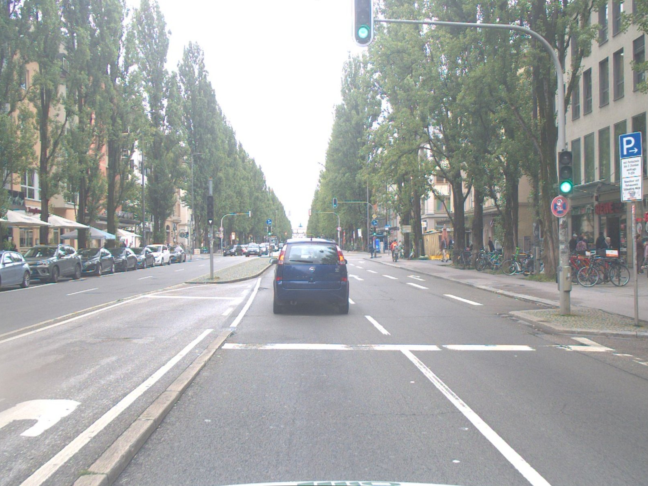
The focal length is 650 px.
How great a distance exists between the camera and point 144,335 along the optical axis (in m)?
10.4

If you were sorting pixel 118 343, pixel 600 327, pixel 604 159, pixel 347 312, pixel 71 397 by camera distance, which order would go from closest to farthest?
1. pixel 71 397
2. pixel 118 343
3. pixel 600 327
4. pixel 347 312
5. pixel 604 159

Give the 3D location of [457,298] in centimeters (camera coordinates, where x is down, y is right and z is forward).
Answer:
(148, 372, 1831)

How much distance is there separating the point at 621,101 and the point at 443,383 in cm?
3197

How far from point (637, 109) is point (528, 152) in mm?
9872

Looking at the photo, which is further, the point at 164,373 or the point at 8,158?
the point at 8,158

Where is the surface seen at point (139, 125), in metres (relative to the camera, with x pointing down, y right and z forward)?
(-9.61, -15.90, 56.03)

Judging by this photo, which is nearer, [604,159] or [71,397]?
[71,397]

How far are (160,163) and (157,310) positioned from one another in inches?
2352

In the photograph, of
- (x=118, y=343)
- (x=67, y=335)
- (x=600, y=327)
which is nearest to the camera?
(x=118, y=343)

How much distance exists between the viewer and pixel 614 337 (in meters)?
10.9

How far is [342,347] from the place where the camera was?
9.57 m

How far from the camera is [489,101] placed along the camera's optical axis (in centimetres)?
3127

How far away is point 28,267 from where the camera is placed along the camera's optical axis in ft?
83.8

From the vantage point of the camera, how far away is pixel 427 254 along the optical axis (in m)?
55.2

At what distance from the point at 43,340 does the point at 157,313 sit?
4.22m

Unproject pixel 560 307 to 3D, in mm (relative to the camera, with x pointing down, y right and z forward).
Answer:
(1516, 5840, 16249)

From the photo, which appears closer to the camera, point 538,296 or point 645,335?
point 645,335

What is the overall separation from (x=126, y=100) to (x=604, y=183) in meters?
38.4

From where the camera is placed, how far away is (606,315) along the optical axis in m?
13.5

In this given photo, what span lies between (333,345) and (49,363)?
13.0 feet

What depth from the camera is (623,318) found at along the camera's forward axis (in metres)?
13.0

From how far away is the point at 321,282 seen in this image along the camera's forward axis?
13.6 meters
